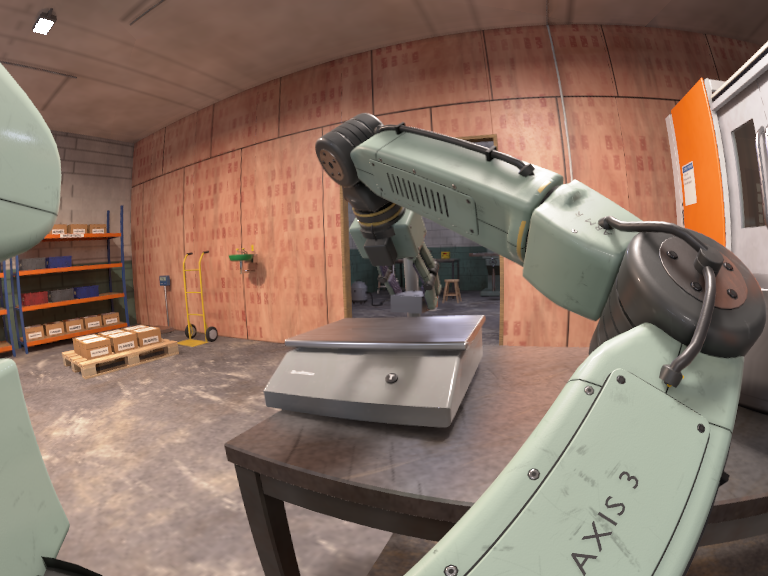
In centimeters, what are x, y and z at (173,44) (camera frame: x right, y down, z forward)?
(-212.5, -245.8, 270.5)

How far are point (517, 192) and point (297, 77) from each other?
4.450 m

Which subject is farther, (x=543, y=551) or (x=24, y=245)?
(x=24, y=245)

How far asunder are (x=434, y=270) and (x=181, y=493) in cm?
155.9

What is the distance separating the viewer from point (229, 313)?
4.497 meters

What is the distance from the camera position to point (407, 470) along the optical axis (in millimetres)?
367

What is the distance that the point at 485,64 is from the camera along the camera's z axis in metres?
3.003

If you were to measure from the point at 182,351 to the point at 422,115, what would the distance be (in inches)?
144.28

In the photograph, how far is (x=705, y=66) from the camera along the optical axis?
2.120 metres

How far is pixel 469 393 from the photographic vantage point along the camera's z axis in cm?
58.2

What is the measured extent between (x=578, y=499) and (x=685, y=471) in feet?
0.147

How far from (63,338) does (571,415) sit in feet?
19.130

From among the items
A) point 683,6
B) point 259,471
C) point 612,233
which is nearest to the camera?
point 612,233

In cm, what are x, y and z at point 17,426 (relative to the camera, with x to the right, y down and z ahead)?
(-13.4, 5.1, 7.9)

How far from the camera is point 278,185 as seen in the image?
400.9 cm

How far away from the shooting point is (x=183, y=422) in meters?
2.010

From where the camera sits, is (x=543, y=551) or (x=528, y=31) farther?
(x=528, y=31)

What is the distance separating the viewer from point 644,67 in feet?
7.894

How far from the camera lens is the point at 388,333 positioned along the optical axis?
61.5 centimetres

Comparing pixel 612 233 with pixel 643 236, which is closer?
pixel 643 236

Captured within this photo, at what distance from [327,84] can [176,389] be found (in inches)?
135.86

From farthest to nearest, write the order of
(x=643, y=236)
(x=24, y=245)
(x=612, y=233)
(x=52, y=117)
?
1. (x=52, y=117)
2. (x=612, y=233)
3. (x=643, y=236)
4. (x=24, y=245)

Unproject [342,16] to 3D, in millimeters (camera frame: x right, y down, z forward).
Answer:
(-385, -2519, 2747)
